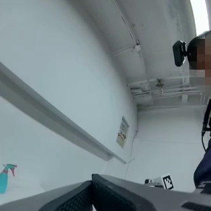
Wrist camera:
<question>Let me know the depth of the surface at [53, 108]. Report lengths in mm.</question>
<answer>It's 835 mm away.</answer>
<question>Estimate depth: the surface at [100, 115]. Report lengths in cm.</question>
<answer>The camera is 135.8 cm from the surface at [100, 115].</answer>
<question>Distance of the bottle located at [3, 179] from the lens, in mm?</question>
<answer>Estimated at 284 mm.</answer>
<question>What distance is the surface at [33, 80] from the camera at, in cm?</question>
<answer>I'd say 65.8 cm.</answer>
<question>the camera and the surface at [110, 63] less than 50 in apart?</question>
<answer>no</answer>
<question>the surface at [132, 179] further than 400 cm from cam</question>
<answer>no</answer>
